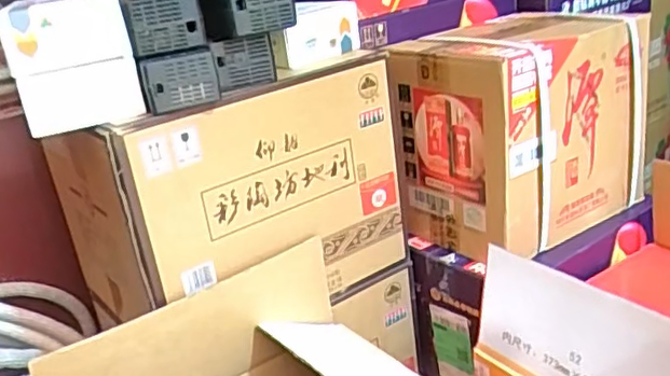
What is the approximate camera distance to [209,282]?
771 mm

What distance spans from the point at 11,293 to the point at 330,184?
560 mm

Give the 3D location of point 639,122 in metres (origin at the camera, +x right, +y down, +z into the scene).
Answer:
(0.444, -0.096, 0.959)

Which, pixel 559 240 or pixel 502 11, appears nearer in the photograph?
pixel 559 240

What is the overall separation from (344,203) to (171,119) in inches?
11.03

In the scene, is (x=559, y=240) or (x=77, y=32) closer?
(x=77, y=32)

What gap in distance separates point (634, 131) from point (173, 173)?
26.17 inches

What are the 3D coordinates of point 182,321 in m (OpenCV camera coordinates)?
(-0.173, 0.152, 0.739)

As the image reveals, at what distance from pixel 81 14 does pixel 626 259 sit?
2.607 feet

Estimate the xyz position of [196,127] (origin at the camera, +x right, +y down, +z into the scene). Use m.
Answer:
(-0.153, -0.067, 0.719)

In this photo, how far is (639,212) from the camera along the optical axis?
0.992 m

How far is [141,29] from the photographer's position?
0.697 meters

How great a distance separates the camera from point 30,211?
3.282ft

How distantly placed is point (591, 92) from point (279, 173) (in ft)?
1.427

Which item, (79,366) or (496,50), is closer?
(79,366)

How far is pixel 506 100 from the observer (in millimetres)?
796

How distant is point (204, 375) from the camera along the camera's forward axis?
2.567ft

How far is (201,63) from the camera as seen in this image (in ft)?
2.238

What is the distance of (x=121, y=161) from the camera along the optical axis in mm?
674

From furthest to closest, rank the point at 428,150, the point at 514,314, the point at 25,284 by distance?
the point at 25,284
the point at 428,150
the point at 514,314

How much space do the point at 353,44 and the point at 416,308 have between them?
41.3 cm

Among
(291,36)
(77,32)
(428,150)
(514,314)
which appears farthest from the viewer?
(428,150)

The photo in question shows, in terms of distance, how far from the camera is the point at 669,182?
90.6cm
